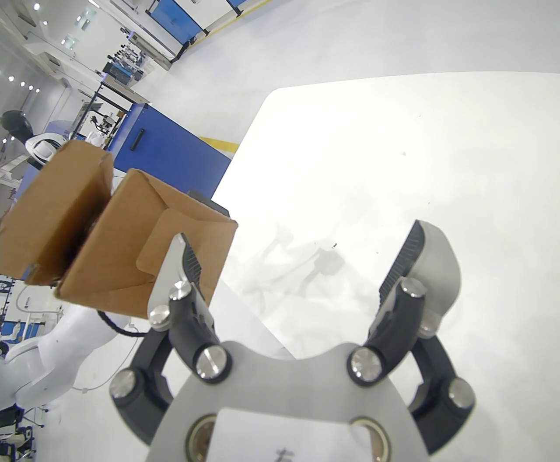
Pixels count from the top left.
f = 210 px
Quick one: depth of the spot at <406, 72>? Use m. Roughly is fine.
Around 1.3 meters

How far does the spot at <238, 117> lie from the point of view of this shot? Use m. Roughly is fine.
Around 2.2 meters

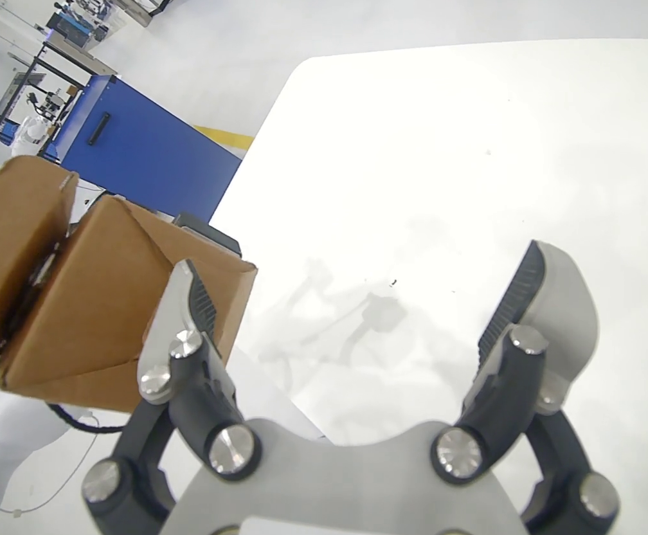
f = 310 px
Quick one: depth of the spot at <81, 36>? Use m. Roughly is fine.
Around 4.8 meters

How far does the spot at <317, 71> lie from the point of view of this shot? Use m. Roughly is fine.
Around 0.6 meters

